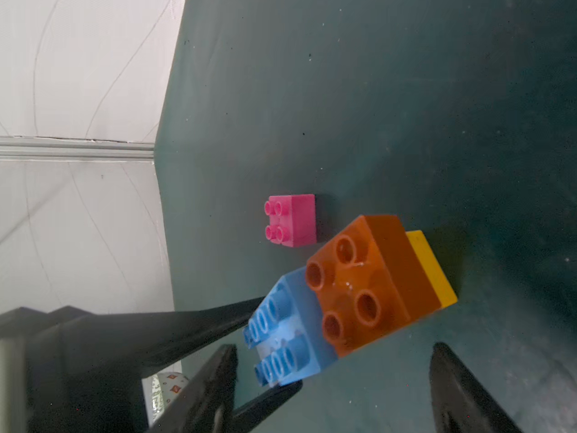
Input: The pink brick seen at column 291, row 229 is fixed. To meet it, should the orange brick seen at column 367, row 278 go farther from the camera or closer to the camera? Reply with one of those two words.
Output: farther
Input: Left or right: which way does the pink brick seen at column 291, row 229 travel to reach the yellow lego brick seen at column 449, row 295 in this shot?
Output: right
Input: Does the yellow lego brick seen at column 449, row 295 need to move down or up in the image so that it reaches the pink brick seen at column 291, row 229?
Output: up
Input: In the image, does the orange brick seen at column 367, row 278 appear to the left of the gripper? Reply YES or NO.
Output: NO
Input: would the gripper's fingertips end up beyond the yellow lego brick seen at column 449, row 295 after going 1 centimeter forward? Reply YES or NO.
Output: NO
